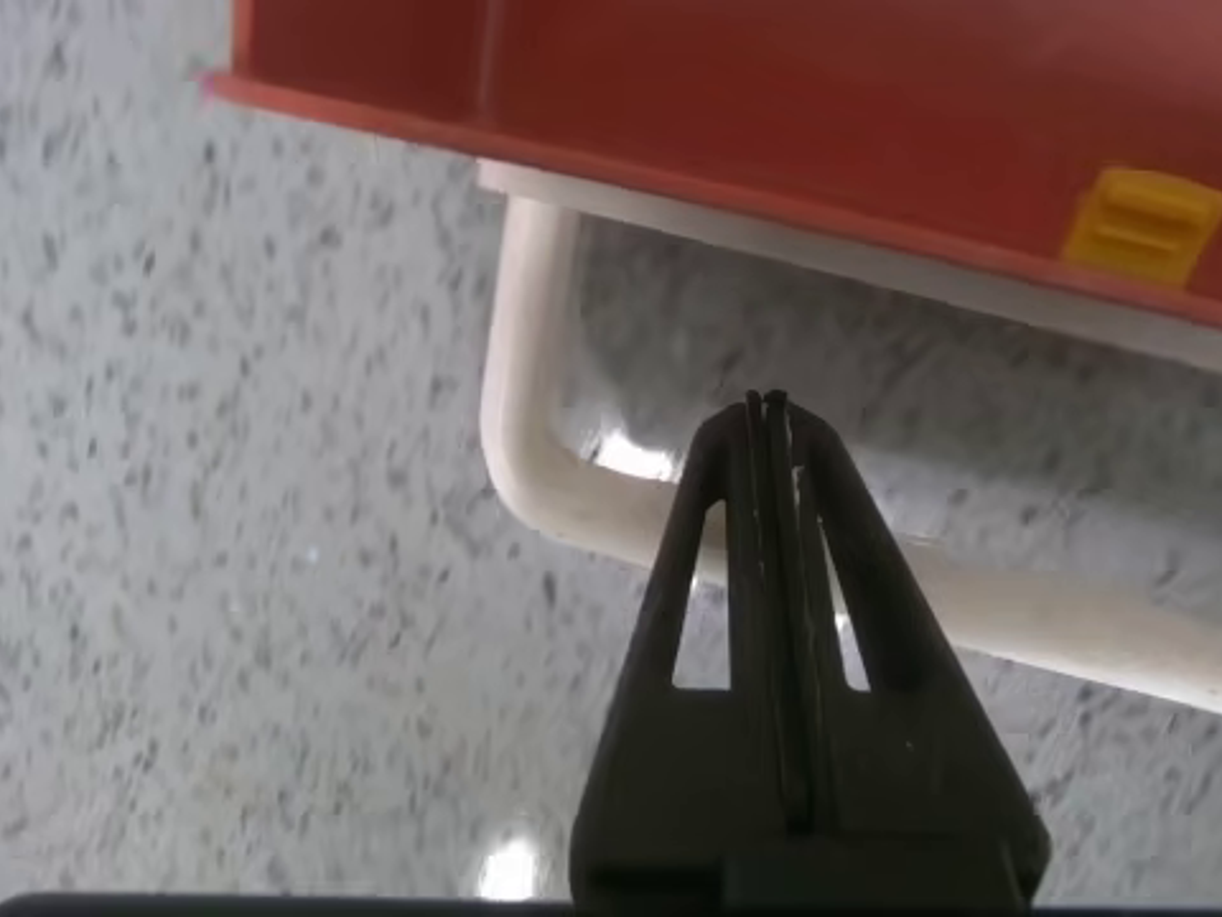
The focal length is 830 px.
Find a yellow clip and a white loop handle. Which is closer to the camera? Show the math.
Yellow clip: at (1141, 222), depth ≈ 12.7 cm
White loop handle: at (535, 385), depth ≈ 15.2 cm
Comparison: 12.7 < 15.2
Answer: yellow clip
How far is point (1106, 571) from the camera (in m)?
0.158
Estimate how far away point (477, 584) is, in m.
0.174
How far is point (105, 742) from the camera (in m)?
0.202
